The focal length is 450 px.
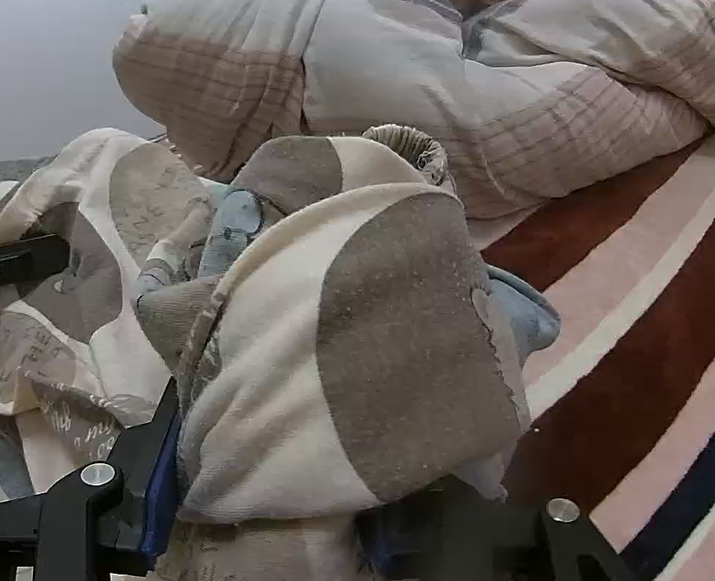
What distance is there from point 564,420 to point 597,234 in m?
0.192

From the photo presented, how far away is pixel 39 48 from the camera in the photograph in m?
1.046

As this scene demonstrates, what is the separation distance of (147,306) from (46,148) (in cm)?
155.8

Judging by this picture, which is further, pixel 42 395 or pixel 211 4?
pixel 211 4

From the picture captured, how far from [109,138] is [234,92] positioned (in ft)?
0.568

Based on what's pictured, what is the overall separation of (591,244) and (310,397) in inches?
14.11

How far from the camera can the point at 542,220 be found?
0.386m

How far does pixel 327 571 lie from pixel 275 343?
1.80 inches

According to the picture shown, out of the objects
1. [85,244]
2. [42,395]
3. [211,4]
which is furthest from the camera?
[211,4]

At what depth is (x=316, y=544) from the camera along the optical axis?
0.074 metres

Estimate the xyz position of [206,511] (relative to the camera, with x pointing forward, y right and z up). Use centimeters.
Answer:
(7.4, -2.7, -4.2)

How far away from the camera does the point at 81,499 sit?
61mm

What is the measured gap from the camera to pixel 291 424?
73 millimetres

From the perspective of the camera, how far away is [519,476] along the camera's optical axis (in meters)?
0.227

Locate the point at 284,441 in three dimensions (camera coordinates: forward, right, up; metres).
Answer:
(0.073, -0.012, -0.026)

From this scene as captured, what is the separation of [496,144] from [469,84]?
52 millimetres

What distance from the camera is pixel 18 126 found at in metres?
1.108

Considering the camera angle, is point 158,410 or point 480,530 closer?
point 480,530

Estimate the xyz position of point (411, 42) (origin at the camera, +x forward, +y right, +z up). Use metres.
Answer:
(0.322, 0.052, 0.197)

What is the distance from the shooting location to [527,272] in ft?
1.128

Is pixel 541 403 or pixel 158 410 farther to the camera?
pixel 541 403

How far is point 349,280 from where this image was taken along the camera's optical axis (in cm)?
7.9

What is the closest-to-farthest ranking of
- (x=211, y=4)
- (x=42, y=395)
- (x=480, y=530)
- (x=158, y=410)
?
(x=480, y=530), (x=158, y=410), (x=42, y=395), (x=211, y=4)
